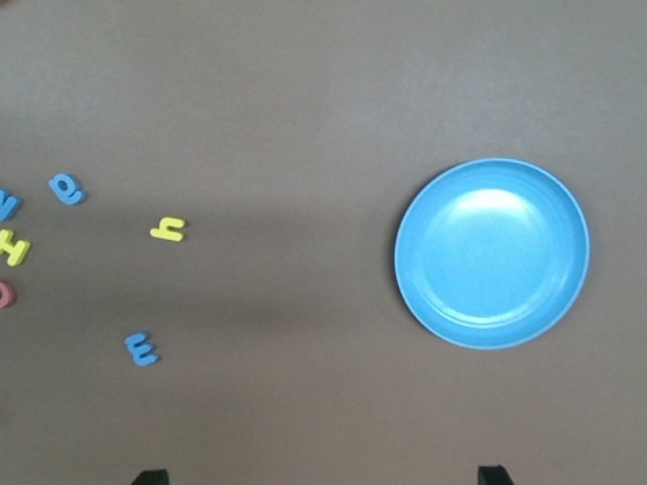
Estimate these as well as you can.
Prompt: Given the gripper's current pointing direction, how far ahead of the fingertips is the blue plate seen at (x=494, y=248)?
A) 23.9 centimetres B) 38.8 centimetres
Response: B)

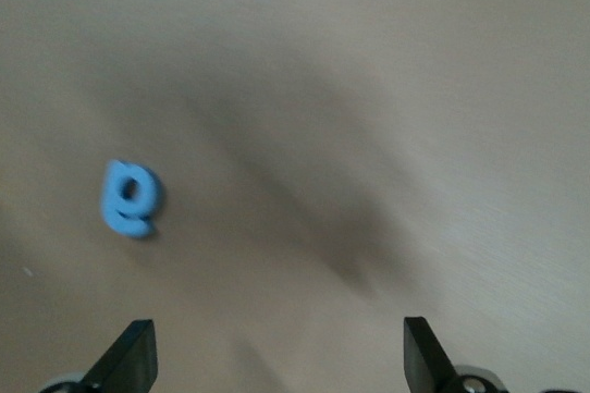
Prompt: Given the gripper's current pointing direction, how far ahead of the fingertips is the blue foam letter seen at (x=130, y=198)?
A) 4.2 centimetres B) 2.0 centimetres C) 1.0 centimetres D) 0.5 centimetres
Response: A)

